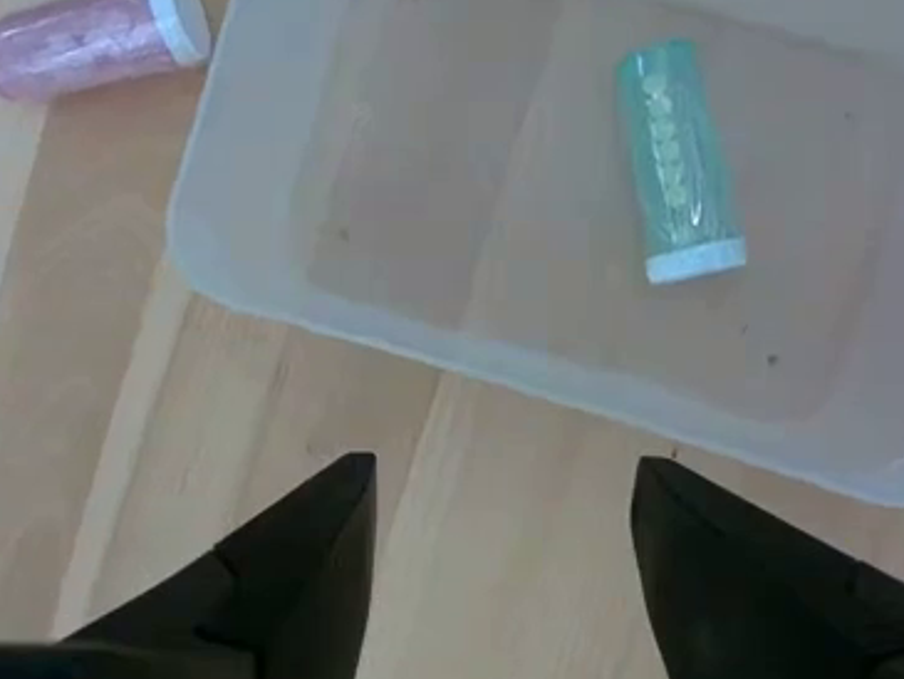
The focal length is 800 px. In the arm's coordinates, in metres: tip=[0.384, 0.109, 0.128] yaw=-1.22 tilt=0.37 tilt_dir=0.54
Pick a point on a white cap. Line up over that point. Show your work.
White cap: pixel (697, 261)
Going straight down, the gripper lands at: (503, 428)
Error right in the picture ≈ 0.050 m
Error up in the picture ≈ 0.046 m
Picture right, in the arm's axes = (cos(yaw), sin(yaw)) = (cos(-1.22), sin(-1.22)) = (0.344, -0.939)
Picture up, in the arm's axes = (-sin(yaw), cos(yaw)) = (0.939, 0.344)
Move = error right × picture right + error up × picture up = 0.050 × (0.344, -0.939) + 0.046 × (0.939, 0.344) = (0.060, -0.031) m
Target = tip + move = (0.384, 0.109) + (0.060, -0.031) = (0.444, 0.078) m
Length of the move = √(0.060² + (-0.031)²) = 0.068 m
Lined up before the move (within 0.02 m)? 0.068 ≥ 0.02, so no
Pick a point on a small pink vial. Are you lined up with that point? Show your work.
Small pink vial: pixel (95, 33)
Going straight down, the gripper lands at: (503, 428)
Error right in the picture ≈ -0.116 m
Error up in the picture ≈ 0.115 m
Picture right, in the arm's axes = (cos(yaw), sin(yaw)) = (cos(-1.22), sin(-1.22)) = (0.344, -0.939)
Picture up, in the arm's axes = (-sin(yaw), cos(yaw)) = (0.939, 0.344)
Move = error right × picture right + error up × picture up = -0.116 × (0.344, -0.939) + 0.115 × (0.939, 0.344) = (0.068, 0.148) m
Target = tip + move = (0.384, 0.109) + (0.068, 0.148) = (0.452, 0.257) m
Length of the move = √(0.068² + 0.148²) = 0.163 m
Lined up (within 0.02 m)? 0.163 ≥ 0.02, so no
